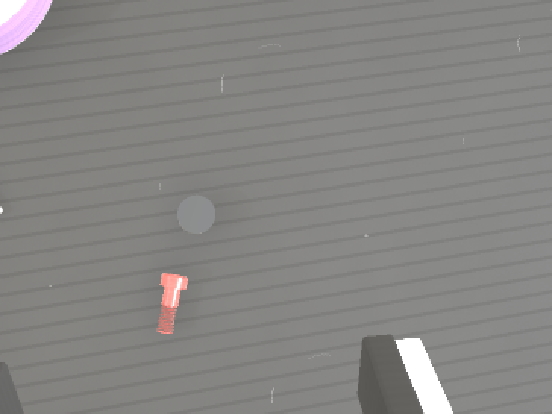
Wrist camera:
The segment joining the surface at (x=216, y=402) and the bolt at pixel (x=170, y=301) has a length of 5.6cm.
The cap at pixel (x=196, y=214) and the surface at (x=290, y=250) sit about 5.2cm from each other.
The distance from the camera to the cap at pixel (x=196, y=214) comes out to 27.9cm.
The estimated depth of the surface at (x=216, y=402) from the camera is 28.7cm.
